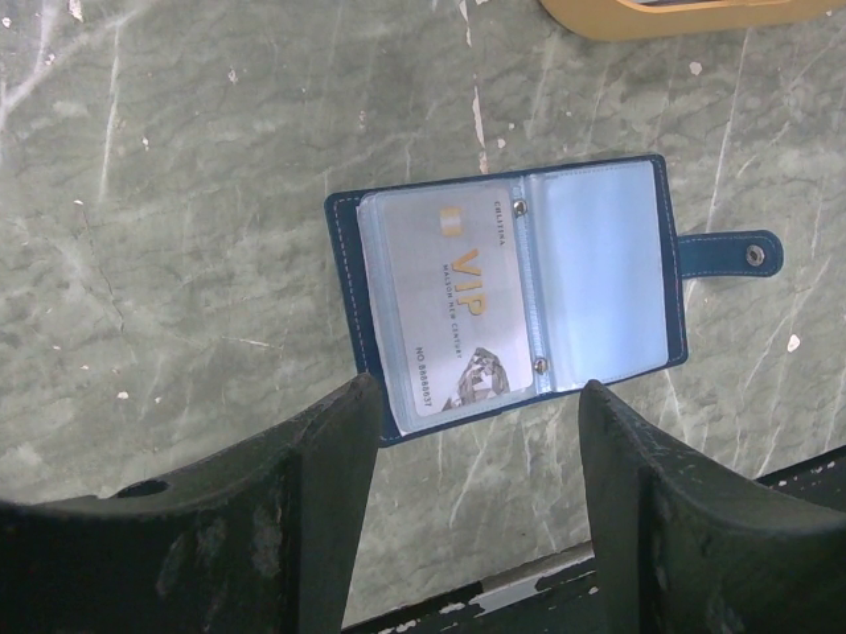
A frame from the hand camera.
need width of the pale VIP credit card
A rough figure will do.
5 centimeters
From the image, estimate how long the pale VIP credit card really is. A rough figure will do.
9 centimeters
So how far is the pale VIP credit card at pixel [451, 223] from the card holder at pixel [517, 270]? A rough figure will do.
3 centimeters
